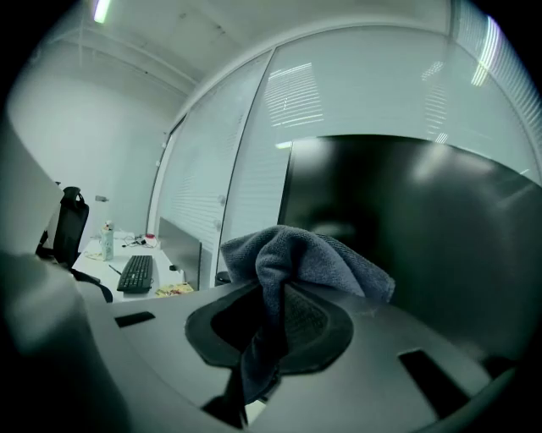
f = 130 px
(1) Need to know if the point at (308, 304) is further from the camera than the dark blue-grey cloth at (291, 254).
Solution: Nope
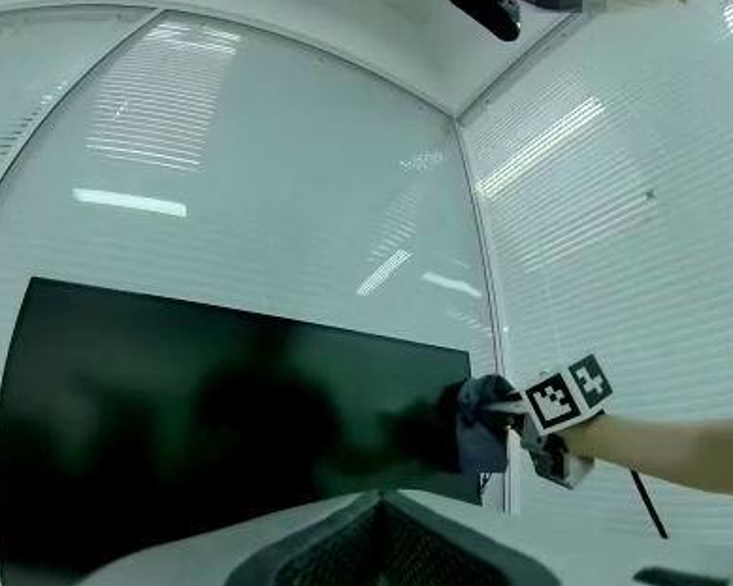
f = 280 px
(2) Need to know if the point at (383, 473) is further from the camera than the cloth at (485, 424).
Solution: Nope
